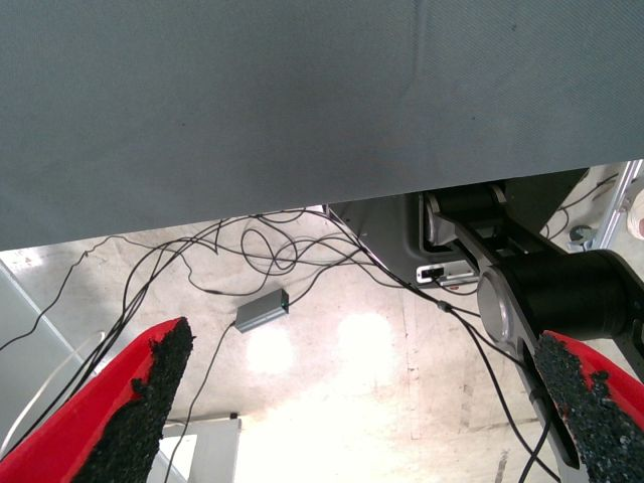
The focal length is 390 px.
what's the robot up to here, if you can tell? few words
Unclear, gripper looks empty

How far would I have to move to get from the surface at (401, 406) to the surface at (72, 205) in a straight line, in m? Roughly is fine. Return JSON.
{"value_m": 1.97}

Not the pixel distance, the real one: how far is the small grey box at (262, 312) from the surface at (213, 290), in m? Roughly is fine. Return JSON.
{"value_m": 0.20}

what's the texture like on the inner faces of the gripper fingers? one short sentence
They're black and look rough and grainy.

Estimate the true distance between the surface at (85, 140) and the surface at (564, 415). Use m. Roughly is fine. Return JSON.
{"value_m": 0.24}

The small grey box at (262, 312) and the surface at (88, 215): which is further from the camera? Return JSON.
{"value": "small grey box at (262, 312)"}

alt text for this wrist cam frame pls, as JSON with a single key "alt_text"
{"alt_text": "View past two red and black gripper fingers to a pale floor with tangled black cables, a small grey box and part of a black robot arm, with a grey surface across the top."}

